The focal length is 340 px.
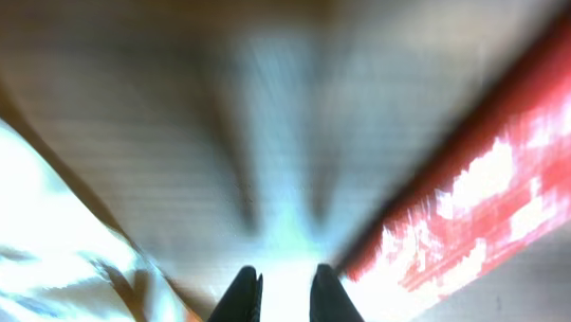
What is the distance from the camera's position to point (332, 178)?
80 mm

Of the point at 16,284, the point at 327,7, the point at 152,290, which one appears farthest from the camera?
the point at 152,290

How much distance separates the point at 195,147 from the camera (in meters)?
0.071

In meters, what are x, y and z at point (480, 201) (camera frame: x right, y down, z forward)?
(0.042, 0.009, 0.074)

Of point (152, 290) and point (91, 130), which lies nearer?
point (91, 130)

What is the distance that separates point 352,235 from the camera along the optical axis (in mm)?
101

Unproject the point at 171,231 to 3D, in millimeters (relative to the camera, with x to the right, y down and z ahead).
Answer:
(-33, 20, 97)

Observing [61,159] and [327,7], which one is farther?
[61,159]

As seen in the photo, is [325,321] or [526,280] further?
[526,280]

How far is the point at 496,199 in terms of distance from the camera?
73 millimetres

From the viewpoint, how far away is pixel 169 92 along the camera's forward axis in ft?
0.196

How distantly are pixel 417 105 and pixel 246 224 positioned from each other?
0.055 meters

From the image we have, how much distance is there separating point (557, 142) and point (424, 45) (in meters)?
0.032

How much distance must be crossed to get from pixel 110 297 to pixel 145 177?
5.2cm

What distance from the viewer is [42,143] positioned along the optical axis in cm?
6.9

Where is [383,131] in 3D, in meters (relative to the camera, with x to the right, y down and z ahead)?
(0.019, -0.006, 0.068)

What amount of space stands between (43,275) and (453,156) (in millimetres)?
107

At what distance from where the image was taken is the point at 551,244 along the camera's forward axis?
107 millimetres

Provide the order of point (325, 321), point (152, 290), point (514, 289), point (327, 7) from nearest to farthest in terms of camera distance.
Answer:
point (327, 7) → point (325, 321) → point (152, 290) → point (514, 289)

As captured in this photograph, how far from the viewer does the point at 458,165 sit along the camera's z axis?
70 millimetres

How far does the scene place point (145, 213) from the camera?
0.090 meters

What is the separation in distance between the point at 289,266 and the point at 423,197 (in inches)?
2.21

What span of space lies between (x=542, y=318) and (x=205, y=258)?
6.61 inches
